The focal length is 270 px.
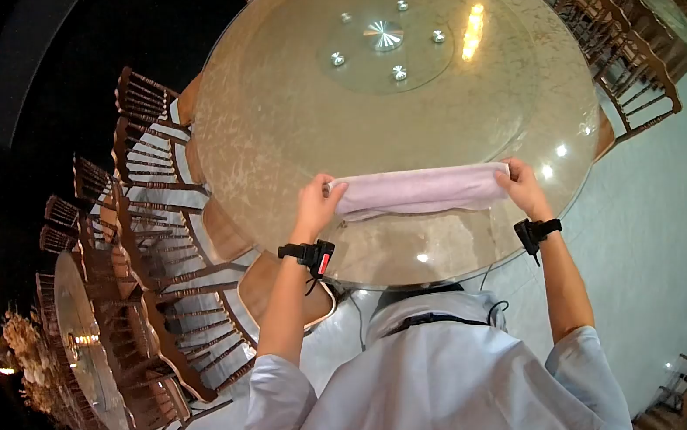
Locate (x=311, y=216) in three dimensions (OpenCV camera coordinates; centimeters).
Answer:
(-5.5, 0.4, 46.1)

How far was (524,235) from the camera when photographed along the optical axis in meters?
0.437

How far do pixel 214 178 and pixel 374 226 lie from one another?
0.557 metres

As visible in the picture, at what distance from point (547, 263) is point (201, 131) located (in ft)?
3.660

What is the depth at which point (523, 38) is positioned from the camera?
0.658m

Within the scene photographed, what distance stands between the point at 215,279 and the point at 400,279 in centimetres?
134.0

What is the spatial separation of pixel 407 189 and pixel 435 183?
0.183 feet

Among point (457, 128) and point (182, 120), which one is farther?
point (182, 120)

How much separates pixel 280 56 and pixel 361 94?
1.167ft

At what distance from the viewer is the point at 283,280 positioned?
16.32 inches

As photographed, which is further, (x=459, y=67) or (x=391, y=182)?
(x=459, y=67)

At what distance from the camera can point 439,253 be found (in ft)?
2.135

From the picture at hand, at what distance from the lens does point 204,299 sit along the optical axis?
5.120ft

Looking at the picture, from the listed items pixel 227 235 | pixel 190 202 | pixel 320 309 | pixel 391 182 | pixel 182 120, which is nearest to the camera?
pixel 391 182

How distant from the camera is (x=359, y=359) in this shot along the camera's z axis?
0.378 metres

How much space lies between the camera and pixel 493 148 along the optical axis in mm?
670

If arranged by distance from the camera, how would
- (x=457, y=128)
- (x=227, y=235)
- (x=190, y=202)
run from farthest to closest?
(x=190, y=202)
(x=227, y=235)
(x=457, y=128)

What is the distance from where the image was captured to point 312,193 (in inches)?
18.62

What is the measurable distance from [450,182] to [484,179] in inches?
2.75

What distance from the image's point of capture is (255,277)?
3.501 ft

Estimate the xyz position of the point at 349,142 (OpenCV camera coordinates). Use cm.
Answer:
(1.5, -20.7, 75.6)

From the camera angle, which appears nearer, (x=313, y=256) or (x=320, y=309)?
(x=313, y=256)

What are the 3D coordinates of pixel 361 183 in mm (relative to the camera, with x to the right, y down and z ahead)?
(34, -62, 520)
